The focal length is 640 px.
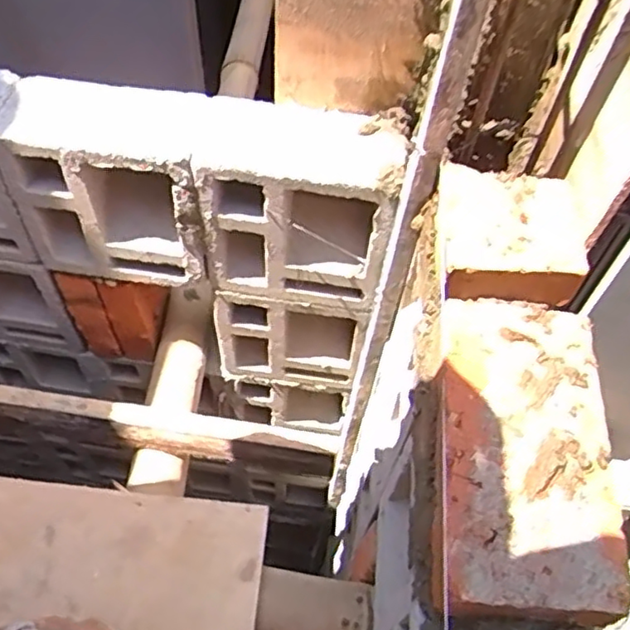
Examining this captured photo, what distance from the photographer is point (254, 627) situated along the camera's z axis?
24.68 inches

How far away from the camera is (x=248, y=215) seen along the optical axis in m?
0.657

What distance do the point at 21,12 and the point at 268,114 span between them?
4.970ft

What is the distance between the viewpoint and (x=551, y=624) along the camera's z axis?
0.361 meters

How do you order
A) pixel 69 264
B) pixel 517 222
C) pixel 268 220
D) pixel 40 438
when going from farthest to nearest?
pixel 40 438, pixel 69 264, pixel 268 220, pixel 517 222

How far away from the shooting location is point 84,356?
0.957 metres

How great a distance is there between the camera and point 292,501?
4.424 ft

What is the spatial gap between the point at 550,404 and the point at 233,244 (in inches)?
15.96

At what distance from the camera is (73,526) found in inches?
25.92

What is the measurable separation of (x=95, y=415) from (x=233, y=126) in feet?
1.235

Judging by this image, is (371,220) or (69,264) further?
(69,264)

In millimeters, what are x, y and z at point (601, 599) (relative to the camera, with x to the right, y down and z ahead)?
(149, 148, 334)

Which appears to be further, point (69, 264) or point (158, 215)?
point (69, 264)

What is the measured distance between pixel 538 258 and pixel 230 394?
61.2 centimetres

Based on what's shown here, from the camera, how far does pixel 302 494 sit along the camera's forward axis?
132.5 centimetres

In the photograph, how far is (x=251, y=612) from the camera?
618 mm

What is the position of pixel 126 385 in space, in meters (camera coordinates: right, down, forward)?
(-0.293, 0.110, 0.999)

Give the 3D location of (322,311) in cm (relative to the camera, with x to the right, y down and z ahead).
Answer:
(0.8, -0.4, 77.3)

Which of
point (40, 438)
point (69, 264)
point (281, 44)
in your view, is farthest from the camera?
point (40, 438)

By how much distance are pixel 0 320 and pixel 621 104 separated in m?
0.799

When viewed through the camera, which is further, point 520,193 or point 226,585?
point 226,585

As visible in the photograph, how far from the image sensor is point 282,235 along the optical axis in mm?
673

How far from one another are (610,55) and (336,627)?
0.548 meters
